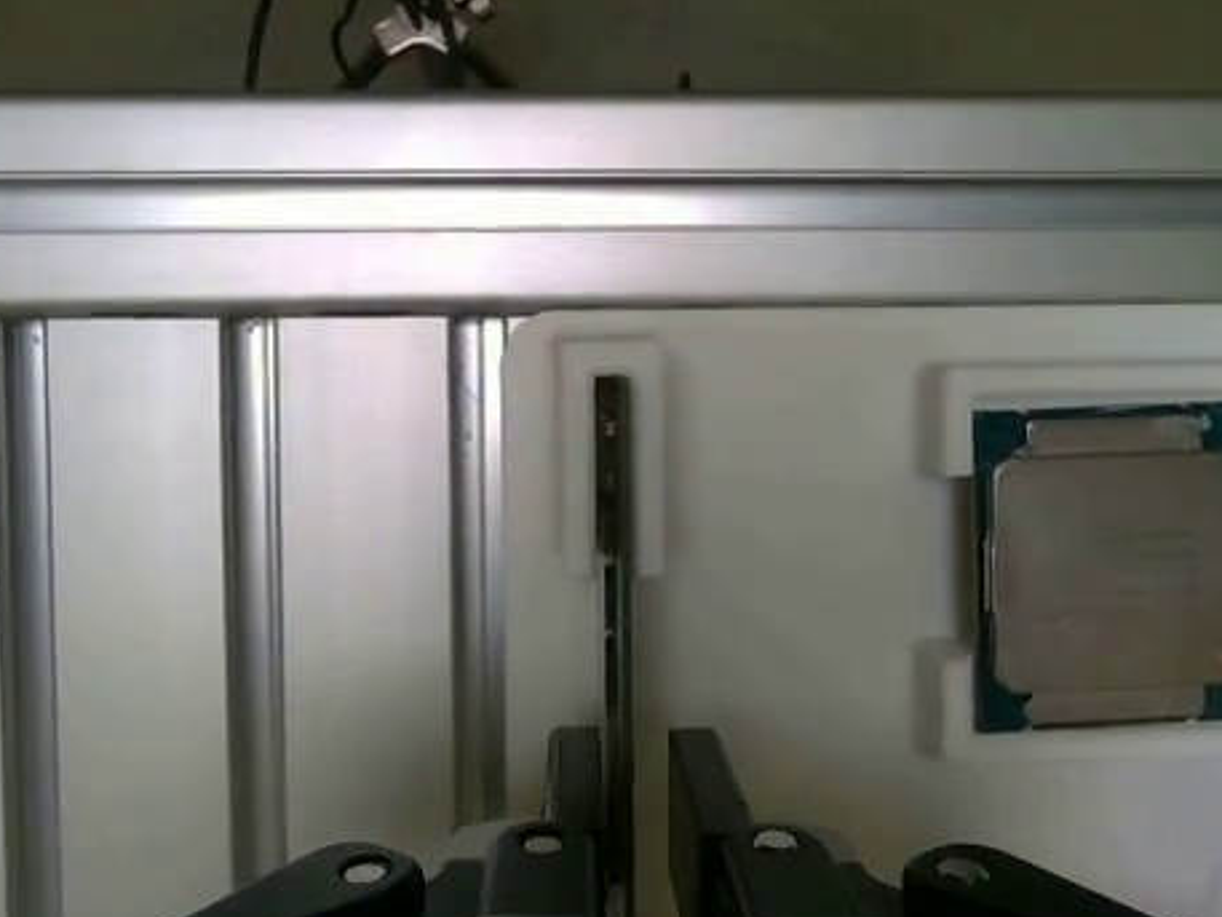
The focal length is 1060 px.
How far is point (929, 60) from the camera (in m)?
1.043
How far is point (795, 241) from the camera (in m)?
0.184
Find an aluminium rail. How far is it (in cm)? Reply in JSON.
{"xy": [565, 199], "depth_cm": 18.5}
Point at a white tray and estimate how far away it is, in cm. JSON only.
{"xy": [827, 757], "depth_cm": 17.9}
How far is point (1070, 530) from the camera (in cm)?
16.6
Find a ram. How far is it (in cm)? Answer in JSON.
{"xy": [613, 613], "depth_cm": 15.7}
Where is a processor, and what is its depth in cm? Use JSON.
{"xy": [1113, 562], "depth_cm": 16.6}
